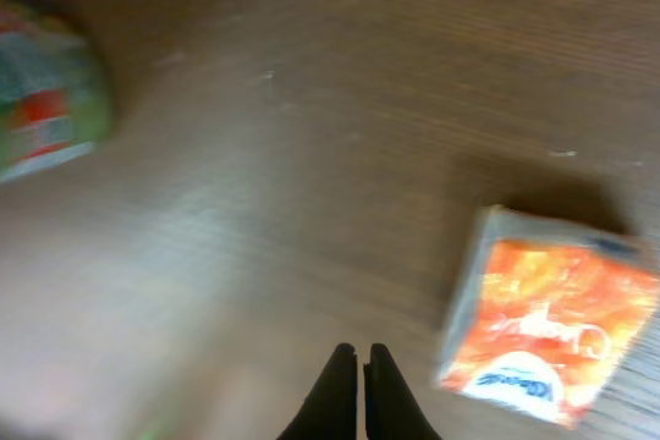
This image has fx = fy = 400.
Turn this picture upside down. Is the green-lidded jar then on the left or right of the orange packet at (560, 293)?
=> Right.
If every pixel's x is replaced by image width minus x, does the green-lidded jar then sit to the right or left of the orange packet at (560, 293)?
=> Right.
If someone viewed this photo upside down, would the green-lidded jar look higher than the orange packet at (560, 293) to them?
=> No.
